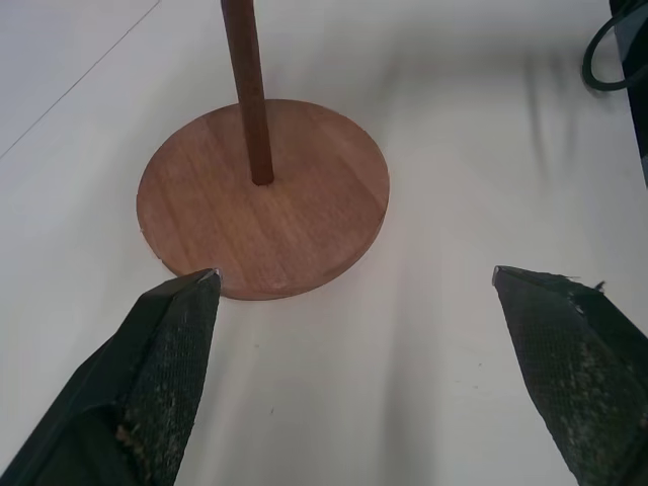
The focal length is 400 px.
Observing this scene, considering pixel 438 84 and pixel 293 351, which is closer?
pixel 293 351

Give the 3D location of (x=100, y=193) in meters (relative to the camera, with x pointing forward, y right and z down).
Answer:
(0.240, -0.135, -0.031)

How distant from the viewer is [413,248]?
21.3 centimetres

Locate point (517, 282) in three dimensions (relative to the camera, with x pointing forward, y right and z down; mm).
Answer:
(89, 43, 9)

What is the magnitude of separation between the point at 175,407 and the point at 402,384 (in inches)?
4.90

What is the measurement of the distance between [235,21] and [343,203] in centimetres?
10.2

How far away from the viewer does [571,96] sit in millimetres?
273

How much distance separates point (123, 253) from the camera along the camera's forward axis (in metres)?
0.217

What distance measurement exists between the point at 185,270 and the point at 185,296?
12.3cm

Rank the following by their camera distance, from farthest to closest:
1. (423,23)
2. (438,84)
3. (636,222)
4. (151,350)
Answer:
(423,23) → (438,84) → (636,222) → (151,350)

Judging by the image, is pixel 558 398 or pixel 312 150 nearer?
pixel 558 398

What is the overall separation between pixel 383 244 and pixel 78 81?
0.272 m

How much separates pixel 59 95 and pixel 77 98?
0.017 m

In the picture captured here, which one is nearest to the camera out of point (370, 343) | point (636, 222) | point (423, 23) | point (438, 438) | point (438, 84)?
point (438, 438)

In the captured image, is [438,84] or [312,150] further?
[438,84]

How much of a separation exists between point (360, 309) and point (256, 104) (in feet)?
0.355

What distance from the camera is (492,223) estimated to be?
0.220m

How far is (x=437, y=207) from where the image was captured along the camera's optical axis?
227 millimetres

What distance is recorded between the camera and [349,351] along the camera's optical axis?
0.605 feet

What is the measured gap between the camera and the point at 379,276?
0.205 m

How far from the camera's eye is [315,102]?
27.9cm

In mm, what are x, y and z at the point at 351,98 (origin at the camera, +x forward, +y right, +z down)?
(280, 20, -102)

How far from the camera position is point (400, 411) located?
0.558ft
